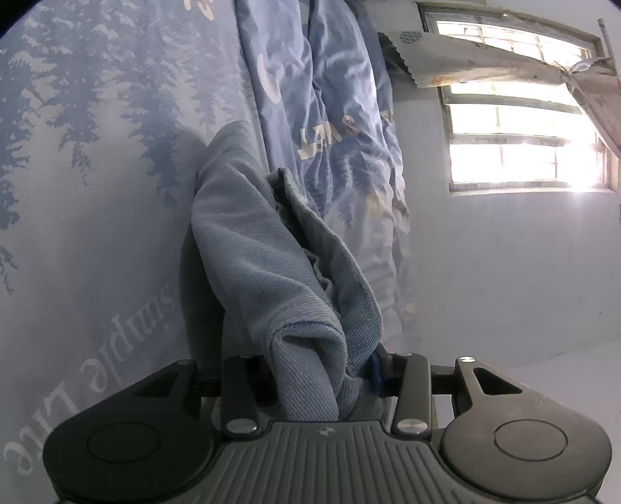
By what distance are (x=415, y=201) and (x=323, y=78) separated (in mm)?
732

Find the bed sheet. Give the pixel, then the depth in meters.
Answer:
[97, 194], 0.130 meters

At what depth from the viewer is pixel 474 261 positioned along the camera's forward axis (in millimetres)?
1287

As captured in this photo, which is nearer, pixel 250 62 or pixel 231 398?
pixel 231 398

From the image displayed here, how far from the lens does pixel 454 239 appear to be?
1259 millimetres

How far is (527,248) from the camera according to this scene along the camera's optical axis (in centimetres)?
121.1

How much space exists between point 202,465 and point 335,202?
67.2cm

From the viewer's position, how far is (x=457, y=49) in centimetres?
77.9

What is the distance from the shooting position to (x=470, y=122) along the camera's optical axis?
3.638ft

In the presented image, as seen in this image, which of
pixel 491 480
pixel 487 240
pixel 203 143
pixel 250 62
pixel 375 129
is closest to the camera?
pixel 491 480

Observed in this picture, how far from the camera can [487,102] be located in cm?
101.3

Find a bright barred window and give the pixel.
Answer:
(524, 146)

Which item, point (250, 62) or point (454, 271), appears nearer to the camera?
point (250, 62)

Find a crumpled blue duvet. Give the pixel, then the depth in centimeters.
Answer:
(340, 117), 66.7 centimeters

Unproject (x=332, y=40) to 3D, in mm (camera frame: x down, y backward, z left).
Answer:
(-624, -595, -19)

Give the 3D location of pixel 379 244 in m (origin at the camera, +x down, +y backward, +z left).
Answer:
(-0.079, -0.826, -0.155)

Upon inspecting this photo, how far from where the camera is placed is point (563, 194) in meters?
1.060

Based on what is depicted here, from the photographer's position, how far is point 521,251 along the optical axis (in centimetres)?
122.6

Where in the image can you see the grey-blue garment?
(268, 255)

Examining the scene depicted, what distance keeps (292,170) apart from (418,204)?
0.858m

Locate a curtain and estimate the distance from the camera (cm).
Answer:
(505, 58), 76.2 cm

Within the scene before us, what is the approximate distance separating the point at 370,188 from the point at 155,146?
0.638 meters
